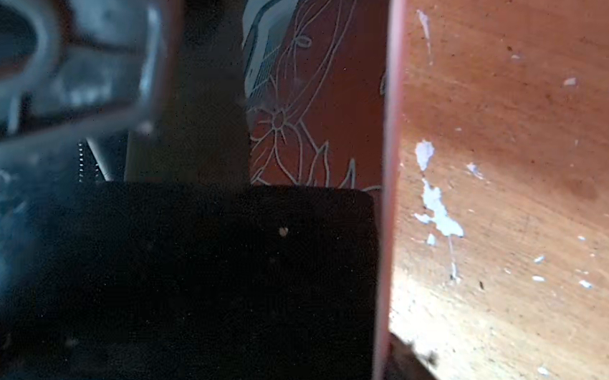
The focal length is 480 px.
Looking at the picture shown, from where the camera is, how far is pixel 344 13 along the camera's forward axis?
0.261 ft

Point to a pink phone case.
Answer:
[395, 40]

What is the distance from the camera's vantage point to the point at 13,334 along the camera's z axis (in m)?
0.08

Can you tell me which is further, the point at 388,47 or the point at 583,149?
the point at 583,149

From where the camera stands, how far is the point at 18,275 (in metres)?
0.08

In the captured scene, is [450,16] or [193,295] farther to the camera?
[450,16]

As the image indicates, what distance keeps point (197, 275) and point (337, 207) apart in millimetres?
26

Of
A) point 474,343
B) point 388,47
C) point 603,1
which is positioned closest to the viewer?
point 388,47

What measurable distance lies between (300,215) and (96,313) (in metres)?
0.04

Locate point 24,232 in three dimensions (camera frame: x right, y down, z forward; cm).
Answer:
(-4.8, 0.8, 7.7)

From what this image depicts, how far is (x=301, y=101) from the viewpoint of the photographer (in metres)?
0.08

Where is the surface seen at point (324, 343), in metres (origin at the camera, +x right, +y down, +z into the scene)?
(0.002, 0.024, 0.094)

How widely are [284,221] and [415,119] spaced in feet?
0.38

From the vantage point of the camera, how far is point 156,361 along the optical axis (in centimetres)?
8.9

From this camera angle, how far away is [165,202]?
0.08 m

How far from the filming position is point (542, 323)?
0.650 ft

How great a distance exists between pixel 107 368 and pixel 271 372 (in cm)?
2.9

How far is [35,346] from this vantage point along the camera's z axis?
83 mm
